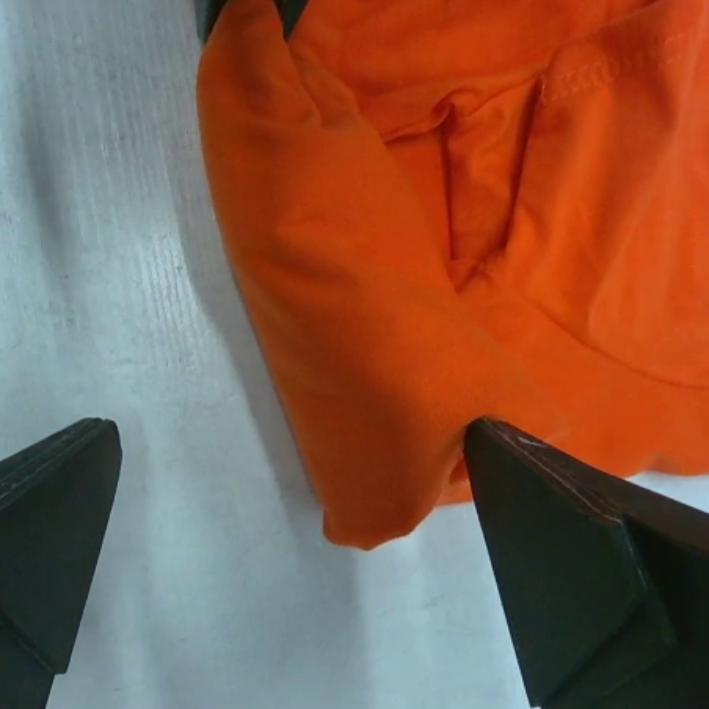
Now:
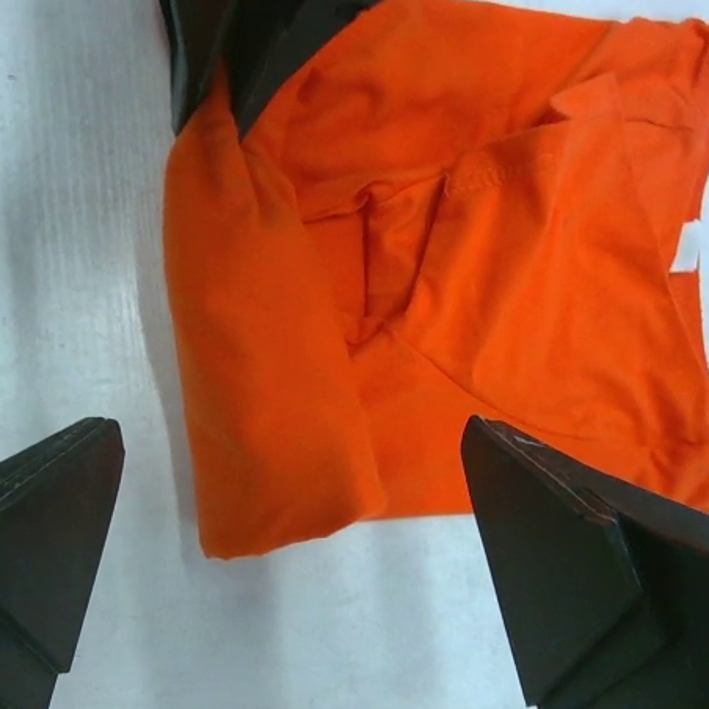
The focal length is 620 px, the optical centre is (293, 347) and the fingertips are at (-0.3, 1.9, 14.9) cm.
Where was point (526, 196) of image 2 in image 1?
[648, 93]
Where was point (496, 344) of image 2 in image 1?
[613, 282]
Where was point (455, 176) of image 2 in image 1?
[553, 78]
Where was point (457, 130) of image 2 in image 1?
[549, 23]
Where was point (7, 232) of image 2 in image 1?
out of view
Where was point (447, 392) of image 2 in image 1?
[559, 344]
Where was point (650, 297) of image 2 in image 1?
out of view
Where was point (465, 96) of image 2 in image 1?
out of view
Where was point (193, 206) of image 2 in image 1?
[237, 122]
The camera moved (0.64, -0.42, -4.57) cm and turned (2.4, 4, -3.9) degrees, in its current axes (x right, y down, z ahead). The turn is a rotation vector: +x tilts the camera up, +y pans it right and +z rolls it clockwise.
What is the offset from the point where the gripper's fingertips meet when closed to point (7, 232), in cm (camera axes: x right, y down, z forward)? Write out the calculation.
Same point in image 1: out of view, so can't triangulate
Depth ~ 21.0 cm
Right of the camera = (x - centre x) * depth / focal length = (7 - 293) * 21.0 / 620 = -9.7 cm
Down from the camera = (y - centre y) * depth / focal length = (232 - 347) * 21.0 / 620 = -3.9 cm
Offset = (right, down, depth) - fingertips = (-9.7, -3.9, 21.0) - (-0.3, 1.9, 14.9) = (-9.4, -5.8, 6.1) cm
Is that point where the fingertips would close? no
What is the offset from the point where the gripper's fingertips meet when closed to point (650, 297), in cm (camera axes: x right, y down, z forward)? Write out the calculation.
Same point in image 1: out of view, so can't triangulate
Depth ~ 31.4 cm
Right of the camera ~ 18.3 cm
Down from the camera ~ -2.6 cm
Offset = (right, down, depth) - fingertips = (18.3, -2.6, 31.4) - (-0.3, 1.9, 14.9) = (18.6, -4.5, 16.5) cm
Is that point where the fingertips would close? no
